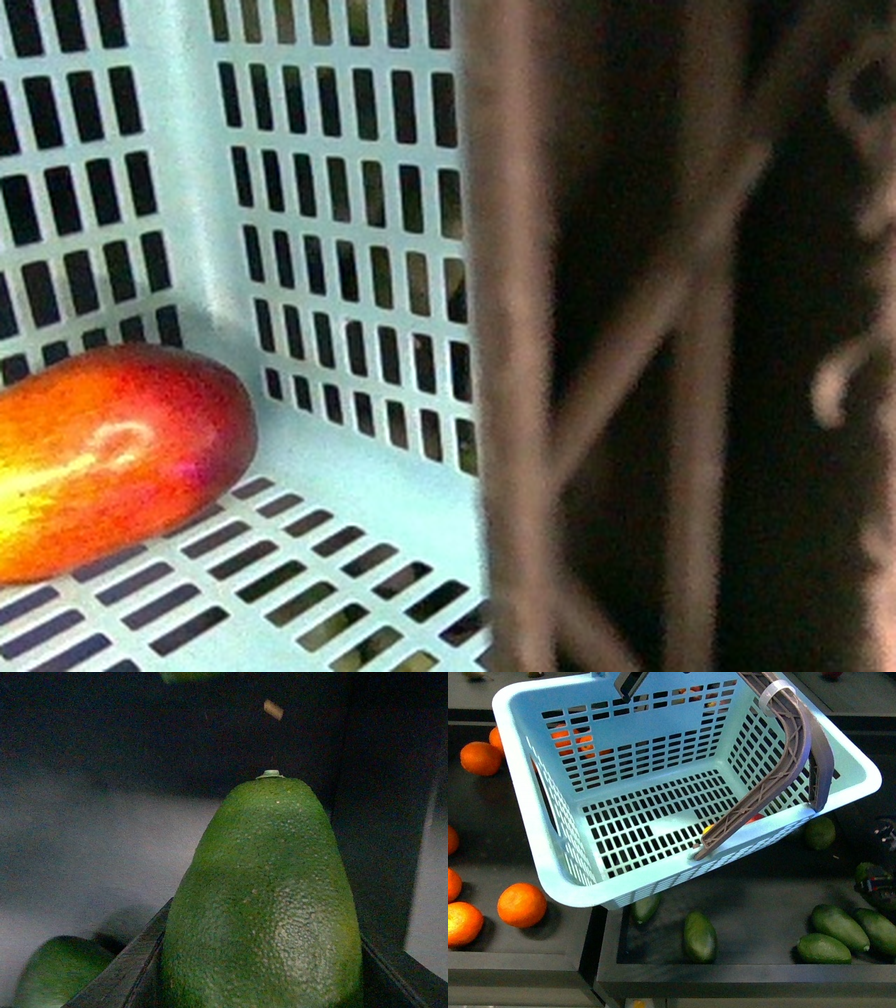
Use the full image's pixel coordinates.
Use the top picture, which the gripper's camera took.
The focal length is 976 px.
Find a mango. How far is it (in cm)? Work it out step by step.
Position in the image: (56, 466)
Edge pixels: (21, 383), (95, 561)
Apparent size = sqrt((95 - 21)^2 + (561 - 383)^2) = 193 px
Real size ≈ 5.6 cm
Depth = focal length * real size / apparent size = 976 * 5.6 / 193 = 28.3 cm
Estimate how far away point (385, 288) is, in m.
0.299
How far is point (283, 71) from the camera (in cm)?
29.2
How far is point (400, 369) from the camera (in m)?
0.308
